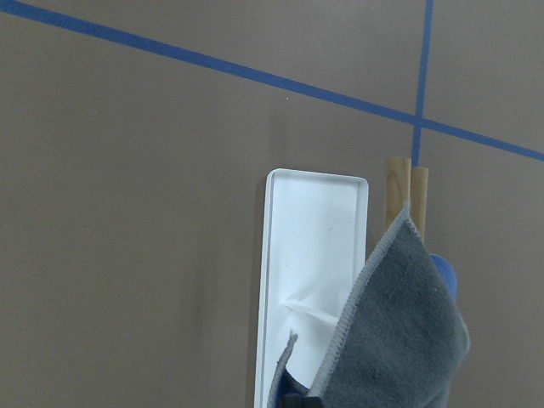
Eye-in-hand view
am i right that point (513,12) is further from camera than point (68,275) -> Yes.
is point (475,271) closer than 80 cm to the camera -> Yes.
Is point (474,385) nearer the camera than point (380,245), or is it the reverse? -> Point (380,245).
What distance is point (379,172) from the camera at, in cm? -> 39.8 cm.
